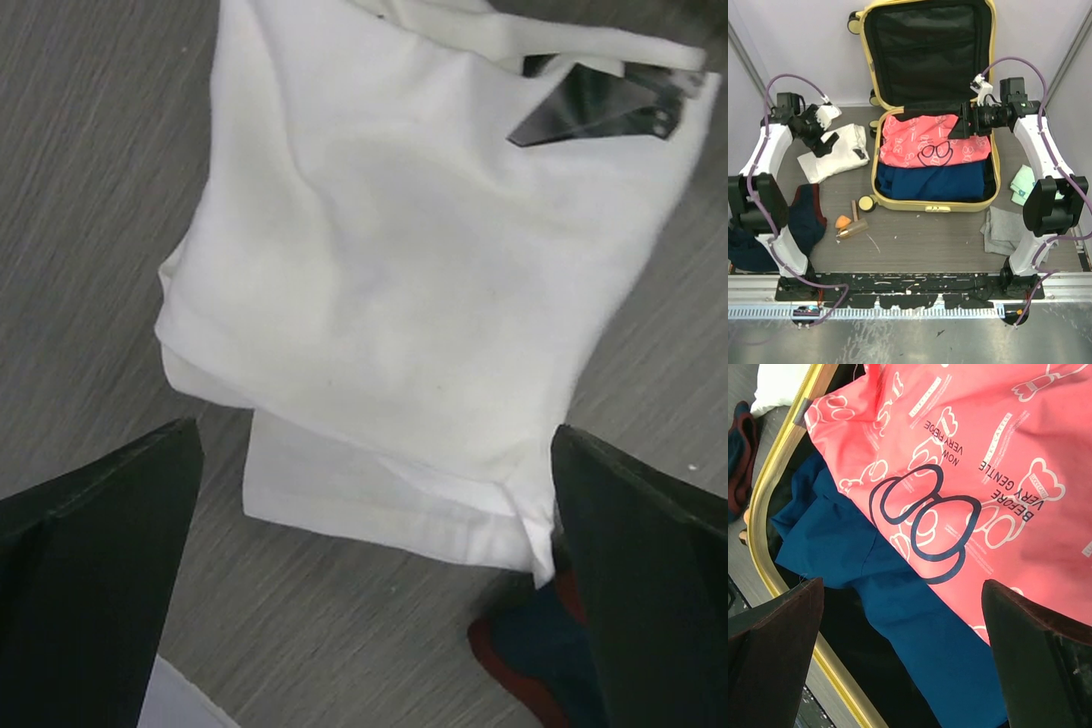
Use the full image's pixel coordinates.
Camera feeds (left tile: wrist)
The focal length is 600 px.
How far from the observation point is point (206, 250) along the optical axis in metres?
0.248

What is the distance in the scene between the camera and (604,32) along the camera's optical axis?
0.194 metres

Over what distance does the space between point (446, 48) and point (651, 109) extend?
0.075 m

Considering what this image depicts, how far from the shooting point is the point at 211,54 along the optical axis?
284 millimetres

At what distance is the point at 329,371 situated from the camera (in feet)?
0.844

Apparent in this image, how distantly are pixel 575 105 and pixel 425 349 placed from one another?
10.2 centimetres

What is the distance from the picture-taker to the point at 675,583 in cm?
8.5

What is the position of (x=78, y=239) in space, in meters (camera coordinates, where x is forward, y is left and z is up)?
(0.323, 0.154, 0.067)

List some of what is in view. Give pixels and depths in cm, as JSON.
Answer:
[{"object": "folded white garment", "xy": [415, 258], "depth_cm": 23.1}]

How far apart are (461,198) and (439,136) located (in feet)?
0.082

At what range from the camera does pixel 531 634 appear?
28.0 cm

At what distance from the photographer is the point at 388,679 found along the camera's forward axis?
32.4 cm

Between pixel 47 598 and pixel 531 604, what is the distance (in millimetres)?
246

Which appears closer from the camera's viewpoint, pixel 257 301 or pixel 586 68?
pixel 586 68

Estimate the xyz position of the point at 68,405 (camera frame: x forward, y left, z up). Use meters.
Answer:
(0.347, 0.170, -0.024)

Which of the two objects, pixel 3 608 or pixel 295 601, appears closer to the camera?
pixel 3 608

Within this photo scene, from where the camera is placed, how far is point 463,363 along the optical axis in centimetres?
23.2

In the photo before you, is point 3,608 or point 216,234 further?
point 216,234
